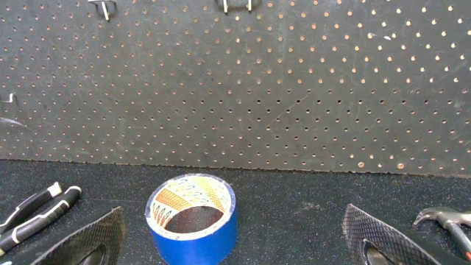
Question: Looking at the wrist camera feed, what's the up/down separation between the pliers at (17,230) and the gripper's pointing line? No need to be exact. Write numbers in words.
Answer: down fifteen centimetres

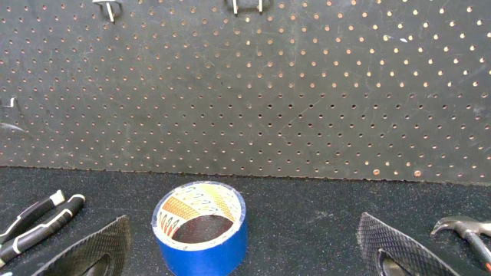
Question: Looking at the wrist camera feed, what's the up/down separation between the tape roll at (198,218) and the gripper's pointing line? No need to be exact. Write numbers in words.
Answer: down fifteen centimetres

